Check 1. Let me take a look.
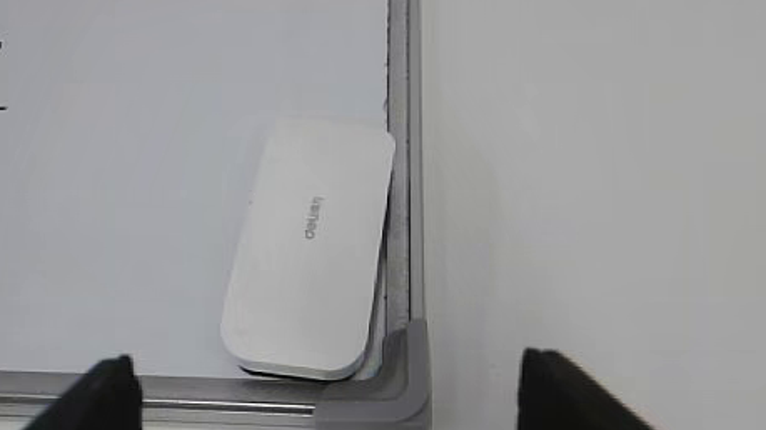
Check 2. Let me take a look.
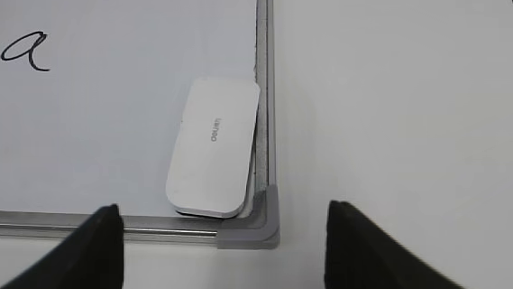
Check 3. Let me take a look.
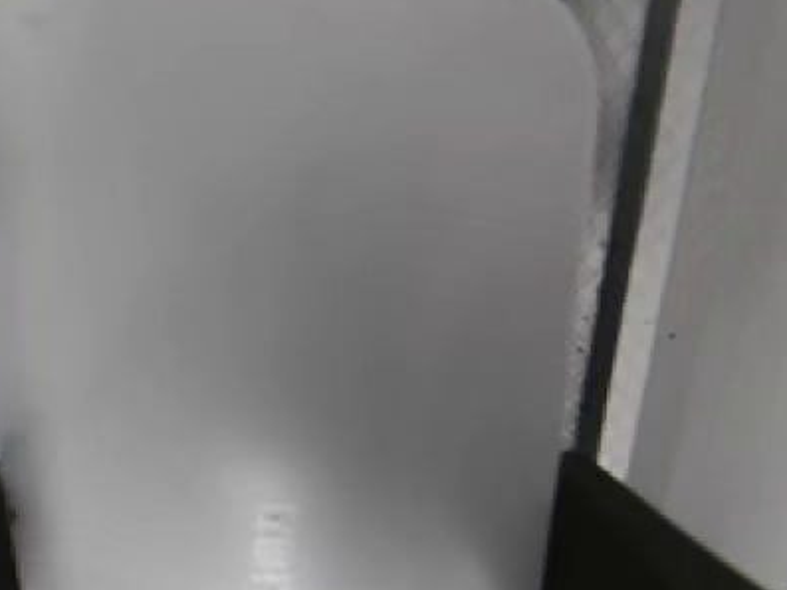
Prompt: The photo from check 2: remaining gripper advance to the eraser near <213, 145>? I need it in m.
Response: Around 0.23 metres to go.

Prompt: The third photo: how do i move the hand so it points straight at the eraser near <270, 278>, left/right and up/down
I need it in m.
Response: Move 0.00 metres to the left and 0.04 metres up.

